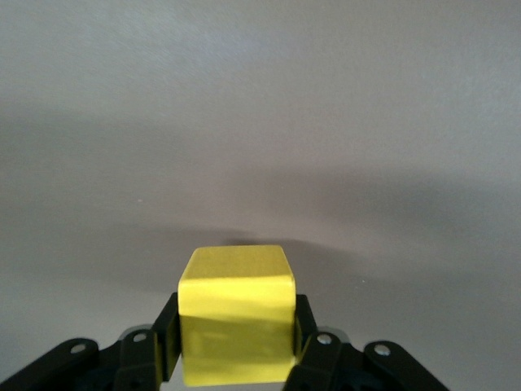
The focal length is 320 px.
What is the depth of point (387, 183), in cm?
19.5
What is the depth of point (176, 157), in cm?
20.0
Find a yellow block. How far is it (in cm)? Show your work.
Position in the image: (238, 314)
Endpoints: (180, 317), (294, 312)
Apparent span = sqrt((294 - 180)**2 + (317 - 312)**2) = 114 px
Physical span ~ 4.9 cm
Distance from the camera = focal length * physical span / apparent span = 320 * 4.9 / 114 = 13.8 cm
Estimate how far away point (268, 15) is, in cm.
17.6
